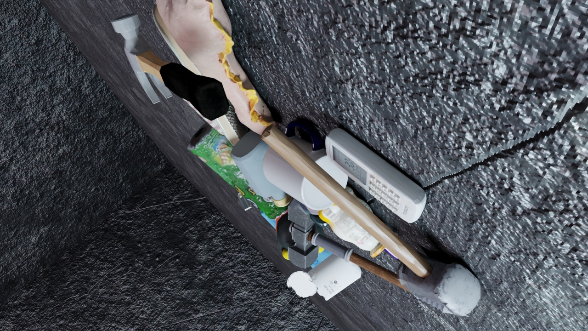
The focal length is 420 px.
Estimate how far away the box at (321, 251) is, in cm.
106.8
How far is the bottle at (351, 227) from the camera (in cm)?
60.8
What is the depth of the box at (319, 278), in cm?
94.6
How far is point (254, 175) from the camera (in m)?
0.704
